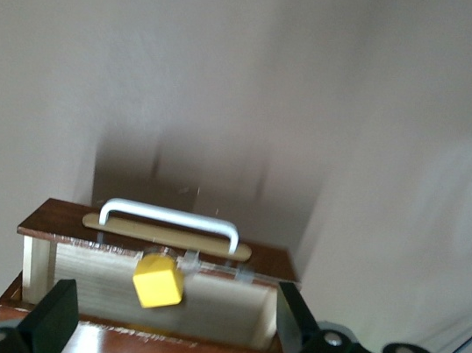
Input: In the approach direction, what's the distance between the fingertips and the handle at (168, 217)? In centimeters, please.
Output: Close to 24.1 cm.
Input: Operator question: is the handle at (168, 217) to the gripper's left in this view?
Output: Yes
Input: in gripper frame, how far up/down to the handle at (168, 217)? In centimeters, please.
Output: Shift 3.0 cm down.
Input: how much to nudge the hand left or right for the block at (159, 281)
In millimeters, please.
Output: 41 mm to the left, roughly.
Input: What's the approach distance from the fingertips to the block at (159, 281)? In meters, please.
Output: The block at (159, 281) is 0.241 m ahead.
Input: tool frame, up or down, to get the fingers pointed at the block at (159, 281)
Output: Move the gripper down.
